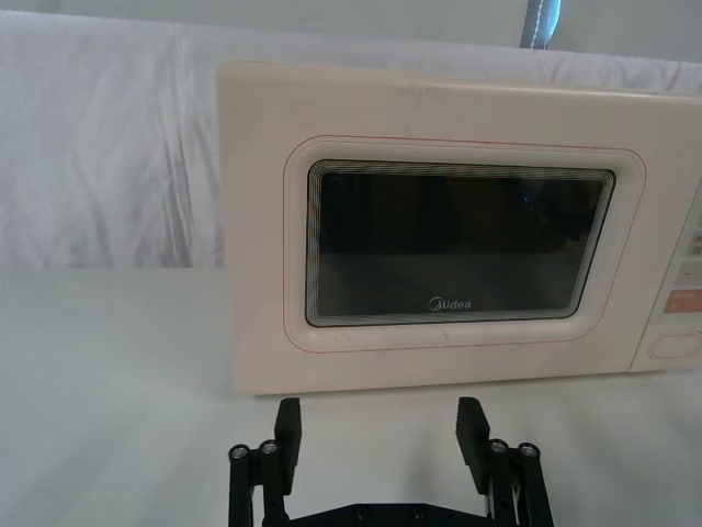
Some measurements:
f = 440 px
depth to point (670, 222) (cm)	33.8
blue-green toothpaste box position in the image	Blue-green toothpaste box not found.
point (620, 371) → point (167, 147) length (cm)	59.8
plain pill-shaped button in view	1.
